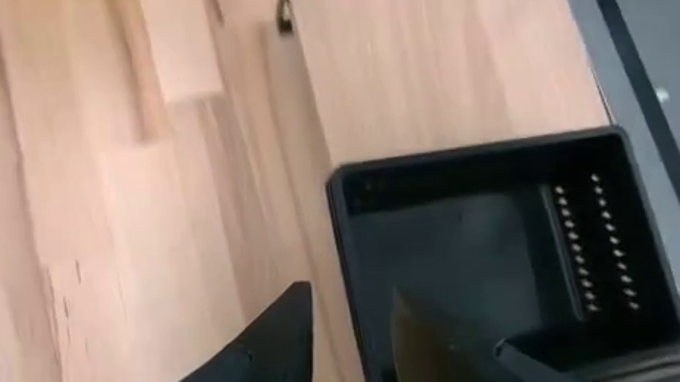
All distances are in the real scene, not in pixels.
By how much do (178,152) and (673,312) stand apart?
0.297 m

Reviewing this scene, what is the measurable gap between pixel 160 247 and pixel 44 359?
0.092 metres

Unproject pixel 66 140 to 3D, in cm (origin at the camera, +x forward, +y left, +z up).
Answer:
(30.3, 17.9, 3.3)

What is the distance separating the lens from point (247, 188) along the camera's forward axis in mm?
321

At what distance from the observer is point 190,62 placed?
335 millimetres

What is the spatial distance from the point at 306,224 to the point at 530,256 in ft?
0.491

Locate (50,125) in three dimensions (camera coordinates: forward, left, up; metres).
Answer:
(0.303, 0.189, 0.043)

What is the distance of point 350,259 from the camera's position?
213 mm

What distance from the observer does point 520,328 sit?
0.301 metres

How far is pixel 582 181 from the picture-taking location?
282mm

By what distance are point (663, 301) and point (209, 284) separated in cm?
25.3

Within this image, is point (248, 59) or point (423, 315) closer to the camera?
point (423, 315)

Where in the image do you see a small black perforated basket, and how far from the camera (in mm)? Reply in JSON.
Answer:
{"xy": [491, 268], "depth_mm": 308}

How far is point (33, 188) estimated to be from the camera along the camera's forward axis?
290mm

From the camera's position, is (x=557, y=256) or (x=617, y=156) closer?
(x=617, y=156)

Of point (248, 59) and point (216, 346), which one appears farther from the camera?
point (248, 59)

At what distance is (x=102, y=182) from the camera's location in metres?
0.301

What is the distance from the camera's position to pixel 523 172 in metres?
0.291
